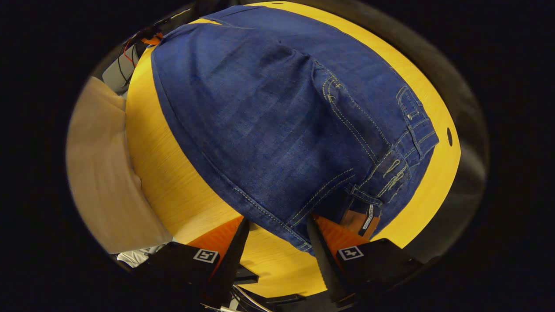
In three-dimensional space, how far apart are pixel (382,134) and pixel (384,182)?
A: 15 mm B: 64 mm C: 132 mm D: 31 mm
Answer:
B: 64 mm
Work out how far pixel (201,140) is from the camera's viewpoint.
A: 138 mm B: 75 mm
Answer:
A: 138 mm
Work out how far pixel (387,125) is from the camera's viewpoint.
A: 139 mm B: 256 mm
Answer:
A: 139 mm
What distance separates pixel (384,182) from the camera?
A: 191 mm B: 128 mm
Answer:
B: 128 mm
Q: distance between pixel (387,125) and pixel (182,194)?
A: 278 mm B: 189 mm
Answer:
A: 278 mm
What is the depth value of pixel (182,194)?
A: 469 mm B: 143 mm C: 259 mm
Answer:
B: 143 mm
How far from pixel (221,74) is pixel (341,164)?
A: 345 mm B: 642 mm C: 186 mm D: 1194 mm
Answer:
C: 186 mm
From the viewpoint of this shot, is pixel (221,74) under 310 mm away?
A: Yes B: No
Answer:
A: Yes
